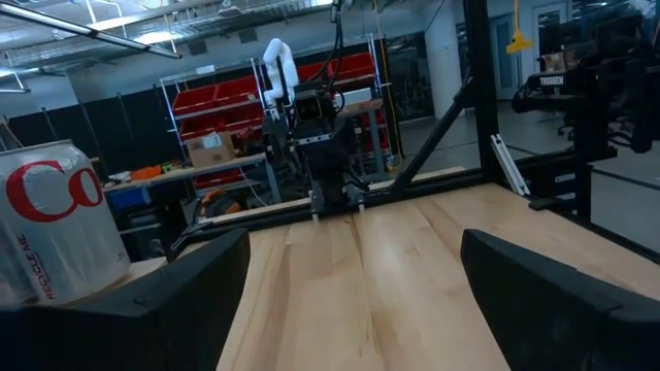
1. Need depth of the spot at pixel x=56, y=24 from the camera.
Estimated at 3.877 m.
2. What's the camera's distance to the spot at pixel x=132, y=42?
Estimated at 4.523 m.
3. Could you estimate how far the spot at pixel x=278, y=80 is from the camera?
Somewhere near 2.635 m.
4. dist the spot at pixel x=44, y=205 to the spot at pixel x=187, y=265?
Close to 0.236 m.
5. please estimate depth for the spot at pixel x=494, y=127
The depth is 0.739 m.
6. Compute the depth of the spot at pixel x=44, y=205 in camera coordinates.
Looks like 0.236 m.
